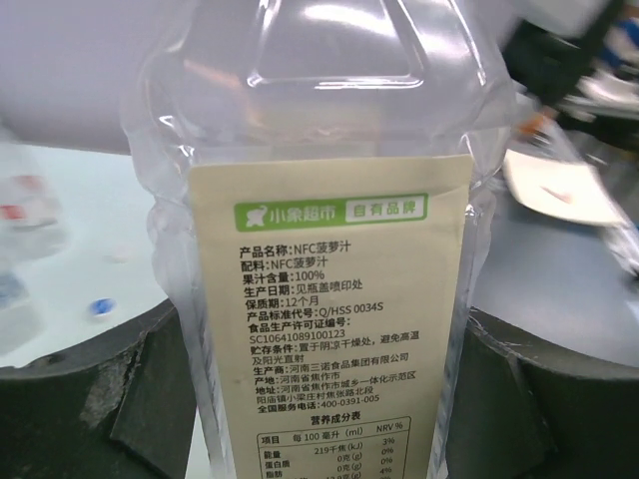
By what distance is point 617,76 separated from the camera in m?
1.167

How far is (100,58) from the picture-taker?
2.261 feet

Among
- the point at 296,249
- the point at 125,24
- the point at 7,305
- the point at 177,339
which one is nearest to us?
the point at 296,249

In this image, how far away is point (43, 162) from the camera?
2.342 feet

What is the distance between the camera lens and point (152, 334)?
95 millimetres

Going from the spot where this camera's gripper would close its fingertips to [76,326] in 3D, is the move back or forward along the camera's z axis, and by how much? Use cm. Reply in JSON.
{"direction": "forward", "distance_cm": 35.5}

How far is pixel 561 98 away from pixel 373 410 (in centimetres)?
51.0

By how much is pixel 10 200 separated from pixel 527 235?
0.826m

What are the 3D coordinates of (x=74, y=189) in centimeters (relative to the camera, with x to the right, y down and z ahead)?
(-43.5, -9.4, 67.6)

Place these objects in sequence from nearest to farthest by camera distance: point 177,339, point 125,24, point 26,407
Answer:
1. point 26,407
2. point 177,339
3. point 125,24

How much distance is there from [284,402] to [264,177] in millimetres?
52

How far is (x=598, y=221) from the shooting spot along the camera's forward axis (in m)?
0.765

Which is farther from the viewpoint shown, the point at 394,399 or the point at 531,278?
the point at 531,278

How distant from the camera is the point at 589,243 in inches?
29.17

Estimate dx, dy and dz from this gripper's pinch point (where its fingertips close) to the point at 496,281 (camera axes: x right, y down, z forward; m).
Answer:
(0.291, 0.048, 0.497)

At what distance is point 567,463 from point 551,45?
1.638 feet

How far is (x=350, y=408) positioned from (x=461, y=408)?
37 mm

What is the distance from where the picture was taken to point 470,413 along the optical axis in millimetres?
102

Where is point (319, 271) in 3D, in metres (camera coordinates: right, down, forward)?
(-0.001, 0.006, 0.078)

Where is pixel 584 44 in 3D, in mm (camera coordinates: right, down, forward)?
(285, -216, 421)

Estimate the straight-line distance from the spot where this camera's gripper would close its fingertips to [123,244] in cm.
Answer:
55.1

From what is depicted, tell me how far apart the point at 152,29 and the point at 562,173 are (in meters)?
0.878

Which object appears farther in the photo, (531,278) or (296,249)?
(531,278)

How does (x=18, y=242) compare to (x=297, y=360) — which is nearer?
(x=297, y=360)

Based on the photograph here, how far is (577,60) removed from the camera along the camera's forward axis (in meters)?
0.431

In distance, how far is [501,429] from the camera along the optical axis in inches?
3.31

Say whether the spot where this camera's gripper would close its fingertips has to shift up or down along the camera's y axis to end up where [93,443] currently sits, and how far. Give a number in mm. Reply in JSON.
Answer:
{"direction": "down", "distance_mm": 19}
